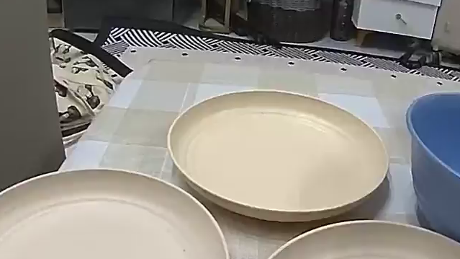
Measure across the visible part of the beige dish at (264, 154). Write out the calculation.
Physical span ≈ 19.8 cm
Edges: (167, 139), (386, 173)
Apparent span = sqrt((386 - 167)^2 + (173 - 139)^2) = 222 px
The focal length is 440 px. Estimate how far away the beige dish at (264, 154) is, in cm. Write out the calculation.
Distance from the camera = focal length * physical span / apparent span = 440 * 19.8 / 222 = 39.2 cm
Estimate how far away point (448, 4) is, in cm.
161.6
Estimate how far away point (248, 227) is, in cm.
33.8
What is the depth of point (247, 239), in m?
0.327
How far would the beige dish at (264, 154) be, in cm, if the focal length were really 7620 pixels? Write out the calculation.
Distance from the camera = focal length * physical span / apparent span = 7620 * 19.8 / 222 = 679.6 cm
